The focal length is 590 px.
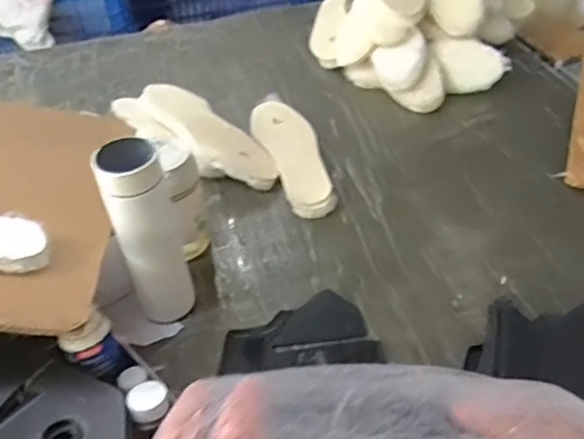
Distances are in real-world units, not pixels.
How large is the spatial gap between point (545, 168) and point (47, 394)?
705 mm

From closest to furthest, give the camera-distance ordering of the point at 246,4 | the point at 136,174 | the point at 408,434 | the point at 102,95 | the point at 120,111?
the point at 408,434, the point at 136,174, the point at 120,111, the point at 102,95, the point at 246,4

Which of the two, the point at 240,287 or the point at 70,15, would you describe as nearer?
the point at 240,287

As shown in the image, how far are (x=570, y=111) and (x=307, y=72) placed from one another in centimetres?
44.3

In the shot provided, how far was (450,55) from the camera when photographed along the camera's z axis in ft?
3.198

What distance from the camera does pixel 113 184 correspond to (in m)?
0.556

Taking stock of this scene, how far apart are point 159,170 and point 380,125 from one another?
479 mm

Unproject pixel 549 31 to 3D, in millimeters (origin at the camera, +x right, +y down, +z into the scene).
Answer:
(522, -381, 1189)

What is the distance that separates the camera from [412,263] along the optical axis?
751 millimetres

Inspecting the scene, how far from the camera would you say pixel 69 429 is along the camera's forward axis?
1.722ft

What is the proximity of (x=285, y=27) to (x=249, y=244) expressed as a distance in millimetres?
571

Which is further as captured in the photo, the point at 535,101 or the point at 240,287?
the point at 535,101

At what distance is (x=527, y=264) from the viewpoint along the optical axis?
72.0cm

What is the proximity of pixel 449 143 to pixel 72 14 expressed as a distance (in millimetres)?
1329

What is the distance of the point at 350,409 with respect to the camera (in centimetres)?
25.1

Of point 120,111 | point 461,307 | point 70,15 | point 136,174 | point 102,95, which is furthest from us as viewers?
point 70,15

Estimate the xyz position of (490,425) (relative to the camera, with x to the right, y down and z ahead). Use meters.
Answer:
(0.094, 0.098, 0.278)

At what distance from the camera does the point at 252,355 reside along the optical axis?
658mm

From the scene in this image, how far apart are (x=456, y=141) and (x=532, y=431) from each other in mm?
689

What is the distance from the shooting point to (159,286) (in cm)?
65.8

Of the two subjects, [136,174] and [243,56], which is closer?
[136,174]

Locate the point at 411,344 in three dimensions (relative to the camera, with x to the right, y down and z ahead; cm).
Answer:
(13.4, 14.0, 65.9)

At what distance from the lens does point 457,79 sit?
3.204ft
